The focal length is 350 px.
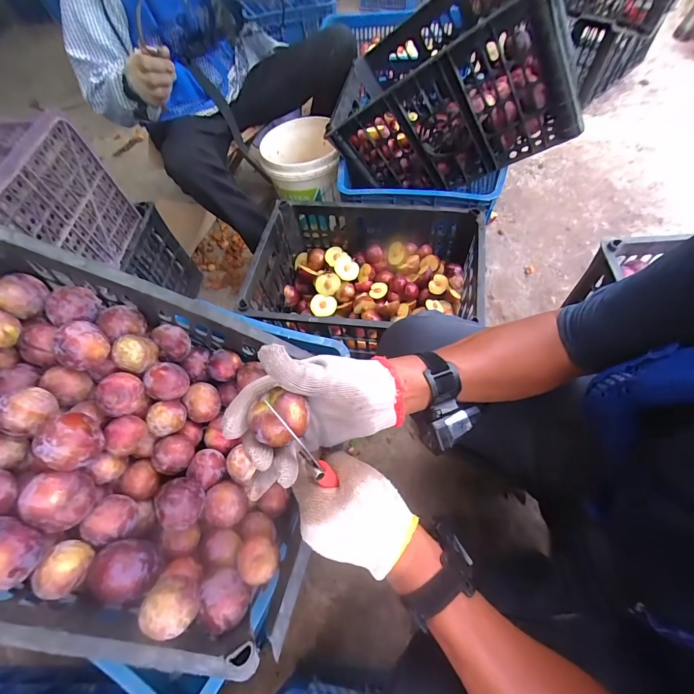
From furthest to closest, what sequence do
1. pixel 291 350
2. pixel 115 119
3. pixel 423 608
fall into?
pixel 115 119, pixel 291 350, pixel 423 608

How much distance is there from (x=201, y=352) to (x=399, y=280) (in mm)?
493

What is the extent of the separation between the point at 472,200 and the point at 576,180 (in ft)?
2.235

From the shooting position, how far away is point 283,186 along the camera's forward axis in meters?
0.998

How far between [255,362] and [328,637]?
518 millimetres

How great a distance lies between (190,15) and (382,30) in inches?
29.48

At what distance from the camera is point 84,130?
1.534 metres

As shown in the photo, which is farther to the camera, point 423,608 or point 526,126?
point 526,126

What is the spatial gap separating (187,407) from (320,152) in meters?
1.068

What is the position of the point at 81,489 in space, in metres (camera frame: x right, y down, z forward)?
(-0.296, 0.158, 0.388)

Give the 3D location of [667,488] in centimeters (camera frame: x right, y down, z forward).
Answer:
(24.6, 10.9, 26.7)

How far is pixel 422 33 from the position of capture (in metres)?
0.910

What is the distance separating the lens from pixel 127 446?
0.420 meters

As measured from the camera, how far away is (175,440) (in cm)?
45.9

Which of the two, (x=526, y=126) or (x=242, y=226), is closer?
(x=526, y=126)

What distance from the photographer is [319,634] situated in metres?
0.622

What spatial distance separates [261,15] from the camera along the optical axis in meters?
1.422

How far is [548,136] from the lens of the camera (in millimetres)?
721

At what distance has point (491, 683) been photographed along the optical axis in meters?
0.252

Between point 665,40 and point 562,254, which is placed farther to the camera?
point 665,40

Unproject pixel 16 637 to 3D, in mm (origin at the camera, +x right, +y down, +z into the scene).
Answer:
(-287, 253, 302)

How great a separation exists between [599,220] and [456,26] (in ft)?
2.373

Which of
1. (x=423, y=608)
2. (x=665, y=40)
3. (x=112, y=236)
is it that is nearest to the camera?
(x=423, y=608)
